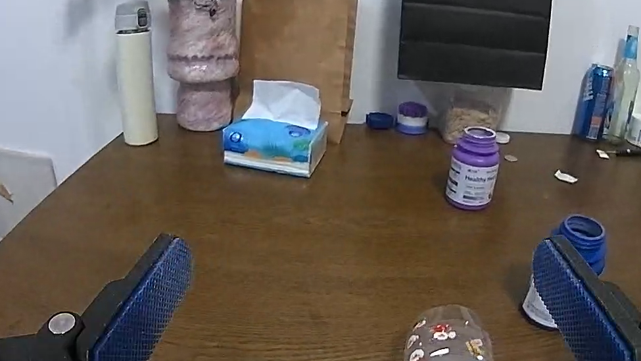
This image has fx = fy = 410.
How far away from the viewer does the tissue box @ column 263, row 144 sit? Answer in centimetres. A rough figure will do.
55 centimetres
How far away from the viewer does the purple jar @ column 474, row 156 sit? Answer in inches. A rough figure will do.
19 inches
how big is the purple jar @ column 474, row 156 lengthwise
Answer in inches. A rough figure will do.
4 inches
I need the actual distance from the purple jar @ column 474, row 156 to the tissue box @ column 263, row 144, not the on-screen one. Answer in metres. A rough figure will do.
0.28 metres
